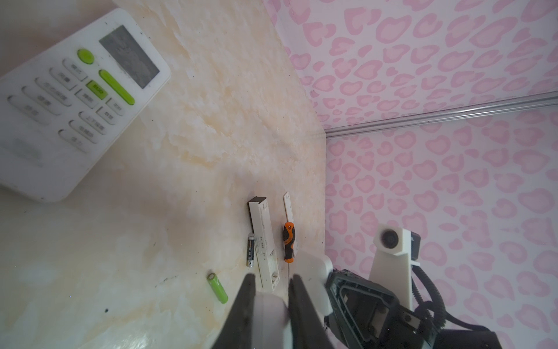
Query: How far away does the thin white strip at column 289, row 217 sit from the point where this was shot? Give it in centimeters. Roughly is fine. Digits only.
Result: 46
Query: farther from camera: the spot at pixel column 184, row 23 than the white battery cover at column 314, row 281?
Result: Yes.
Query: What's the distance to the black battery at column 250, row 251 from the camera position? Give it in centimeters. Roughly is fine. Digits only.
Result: 31
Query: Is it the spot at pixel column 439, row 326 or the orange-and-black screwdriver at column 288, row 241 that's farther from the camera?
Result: orange-and-black screwdriver at column 288, row 241
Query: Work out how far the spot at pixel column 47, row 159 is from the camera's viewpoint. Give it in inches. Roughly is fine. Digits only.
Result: 4
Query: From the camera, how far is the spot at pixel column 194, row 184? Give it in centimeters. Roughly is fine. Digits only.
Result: 22
